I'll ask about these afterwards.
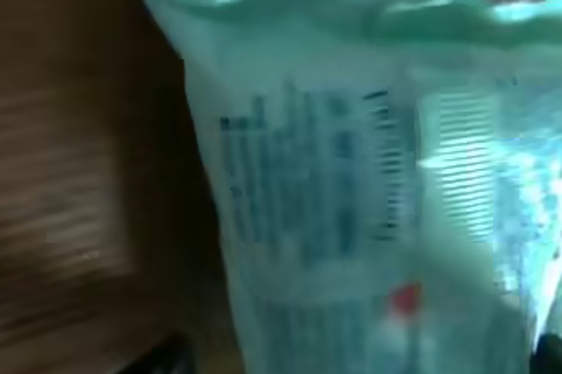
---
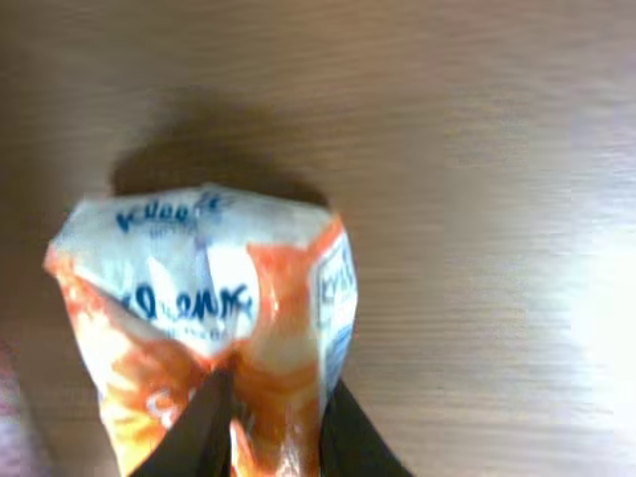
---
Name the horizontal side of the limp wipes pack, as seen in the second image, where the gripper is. right
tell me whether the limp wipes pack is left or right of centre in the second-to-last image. right
